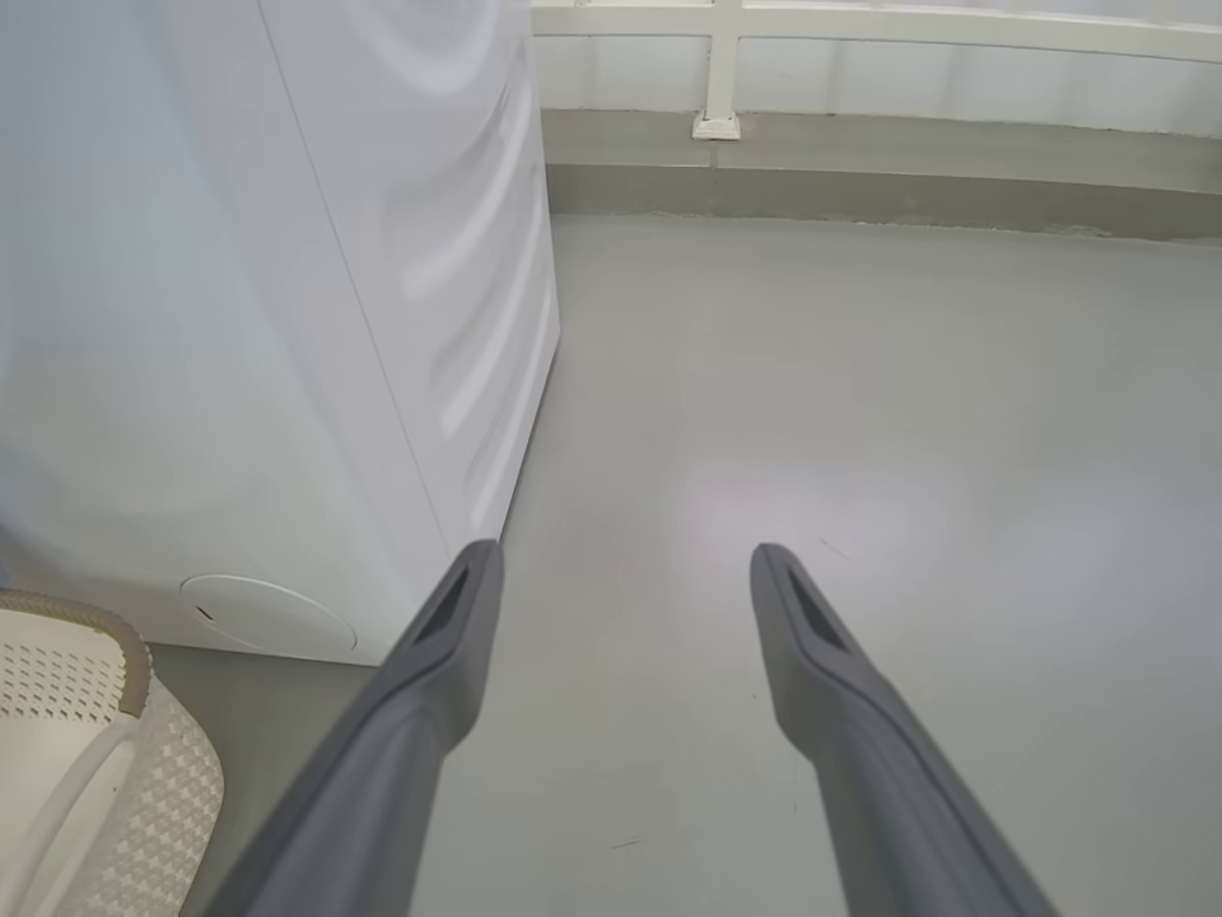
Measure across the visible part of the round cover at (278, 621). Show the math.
Actual size: about 10.5 cm
Edge pixels: (184, 581), (348, 652)
Size in pixels = sqrt((348 - 184)^2 + (652 - 581)^2) = 179 px
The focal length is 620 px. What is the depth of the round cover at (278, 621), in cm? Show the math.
Distance = focal length * actual size / size in pixels = 620 * 10.5 / 179 = 36.4 cm
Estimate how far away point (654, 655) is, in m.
0.435
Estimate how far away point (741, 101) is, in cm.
96.0
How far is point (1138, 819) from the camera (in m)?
0.343
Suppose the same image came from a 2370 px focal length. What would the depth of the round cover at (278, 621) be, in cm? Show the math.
Distance = focal length * actual size / size in pixels = 2370 * 10.5 / 179 = 139.0 cm
